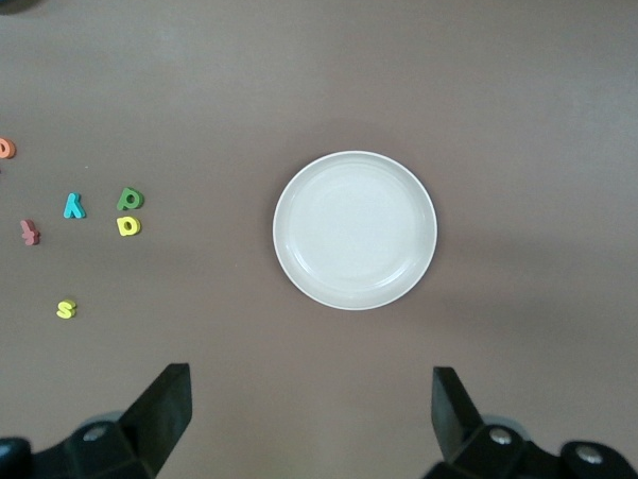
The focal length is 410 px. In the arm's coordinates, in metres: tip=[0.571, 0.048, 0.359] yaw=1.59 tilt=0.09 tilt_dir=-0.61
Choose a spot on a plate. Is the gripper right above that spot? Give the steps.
Plate: pixel (355, 218)
Where the gripper would land: (346, 218)
Error right in the image ≈ 0.011 m
Error up in the image ≈ 0.001 m
Image right, in the arm's axes = (cos(yaw), sin(yaw)) = (cos(1.59), sin(1.59)) = (-0.019, 1.000)
Image up, in the arm's axes = (-sin(yaw), cos(yaw)) = (-1.000, -0.019)
Move = error right × image right + error up × image up = 0.011 × (-0.019, 1.000) + 0.001 × (-1.000, -0.019) = (-0.001, 0.011) m
Goal = tip + move = (0.571, 0.048) + (-0.001, 0.011) = (0.570, 0.059) m
Length of the move = √((-0.001)² + 0.011²) = 0.011 m
Lined up (within 0.02 m)? 0.011 < 0.02, so yes
